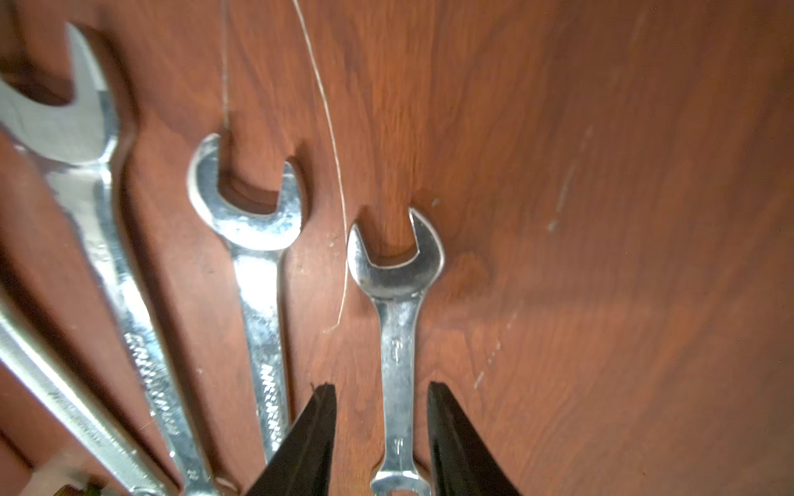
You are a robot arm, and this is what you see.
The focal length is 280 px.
- how much do we translate the arm in the plane perpendicular to the gripper's axis to target the small silver wrench at x=257, y=236
Answer in m.
- Left: 0.04 m / up: 0.05 m.
- If we only count the gripper's forward direction, how far is the small silver wrench at x=257, y=236 from the fingertips? Answer in m.
- 0.02 m.
